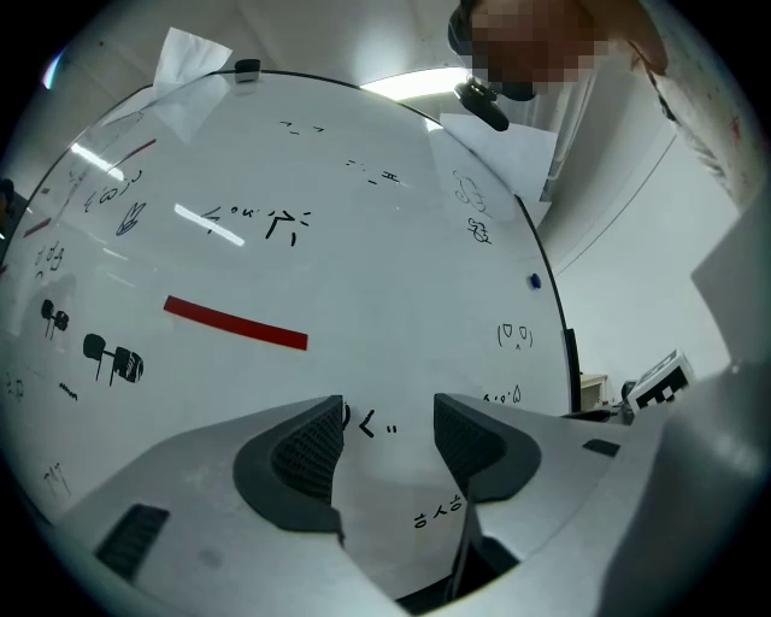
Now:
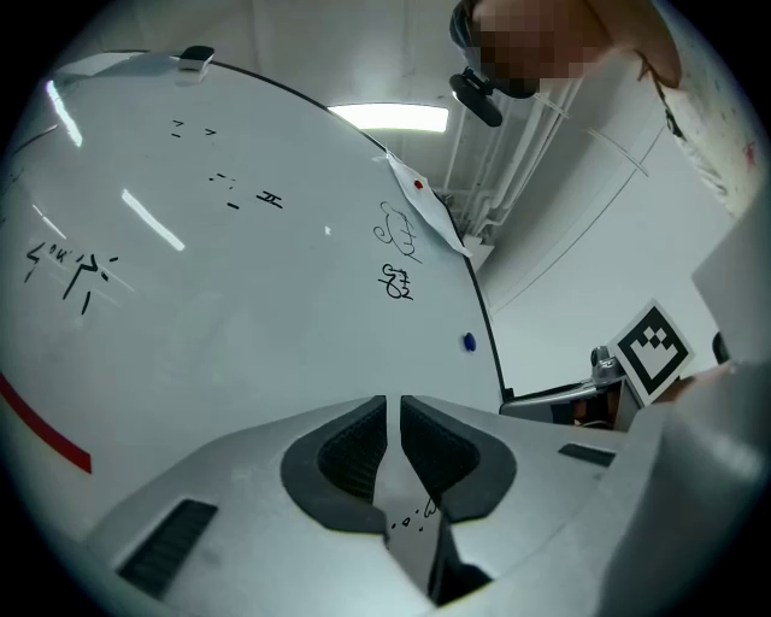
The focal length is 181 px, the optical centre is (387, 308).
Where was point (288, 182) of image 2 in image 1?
[394, 163]
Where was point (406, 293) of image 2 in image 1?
[486, 238]
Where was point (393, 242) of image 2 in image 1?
[470, 202]
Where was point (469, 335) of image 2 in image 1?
[534, 276]
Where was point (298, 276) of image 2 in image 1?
[425, 225]
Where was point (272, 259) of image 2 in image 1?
[409, 214]
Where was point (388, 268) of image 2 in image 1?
[472, 220]
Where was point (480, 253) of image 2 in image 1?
[538, 210]
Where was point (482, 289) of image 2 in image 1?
[542, 251]
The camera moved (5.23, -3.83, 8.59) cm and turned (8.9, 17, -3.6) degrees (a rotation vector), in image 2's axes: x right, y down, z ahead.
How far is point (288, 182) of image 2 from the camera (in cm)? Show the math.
Match in image 1: (394, 163)
Lens distortion: too large to triangulate
Estimated depth ≈ 14.4 cm
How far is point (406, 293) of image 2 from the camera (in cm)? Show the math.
Match in image 1: (486, 238)
Lens distortion: too large to triangulate
Estimated depth ≈ 20.5 cm
